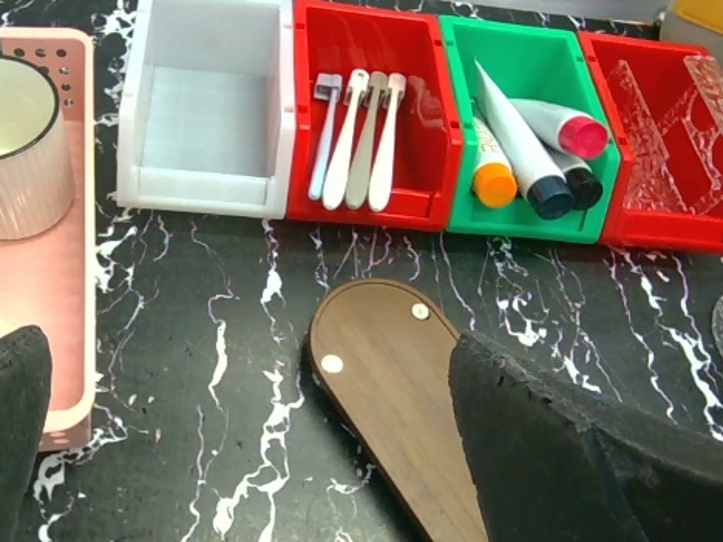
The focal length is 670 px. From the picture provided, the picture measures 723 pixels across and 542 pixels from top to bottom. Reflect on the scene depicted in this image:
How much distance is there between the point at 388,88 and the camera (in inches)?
22.56

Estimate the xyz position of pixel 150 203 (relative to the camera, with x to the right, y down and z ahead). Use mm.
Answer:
(-148, -48, 452)

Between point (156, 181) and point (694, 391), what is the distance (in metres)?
0.415

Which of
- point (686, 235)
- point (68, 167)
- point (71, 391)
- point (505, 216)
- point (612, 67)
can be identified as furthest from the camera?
point (612, 67)

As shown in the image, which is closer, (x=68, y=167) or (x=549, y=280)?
(x=68, y=167)

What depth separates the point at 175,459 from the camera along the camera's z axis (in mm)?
397

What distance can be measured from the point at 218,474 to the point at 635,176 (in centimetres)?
44.2

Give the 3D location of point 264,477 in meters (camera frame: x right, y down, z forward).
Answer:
(-0.060, 0.127, 0.406)

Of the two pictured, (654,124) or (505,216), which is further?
(654,124)

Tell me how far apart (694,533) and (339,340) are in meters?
0.370

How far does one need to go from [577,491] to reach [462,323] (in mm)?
409

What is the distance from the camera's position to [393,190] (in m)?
0.493

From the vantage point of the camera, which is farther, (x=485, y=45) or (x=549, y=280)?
(x=485, y=45)

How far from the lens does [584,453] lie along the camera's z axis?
9.4 cm

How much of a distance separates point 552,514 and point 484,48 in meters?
0.532

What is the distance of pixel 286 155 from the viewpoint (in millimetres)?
463

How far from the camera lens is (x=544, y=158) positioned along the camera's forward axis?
506 mm

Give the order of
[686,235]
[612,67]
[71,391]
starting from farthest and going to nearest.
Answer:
[612,67], [686,235], [71,391]

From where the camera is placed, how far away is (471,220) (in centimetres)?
50.7

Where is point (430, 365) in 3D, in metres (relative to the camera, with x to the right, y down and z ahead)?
(0.043, 0.061, 0.447)

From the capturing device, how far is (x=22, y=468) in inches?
4.87

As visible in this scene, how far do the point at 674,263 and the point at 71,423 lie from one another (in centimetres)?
48.7

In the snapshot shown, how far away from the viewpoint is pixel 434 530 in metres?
0.391
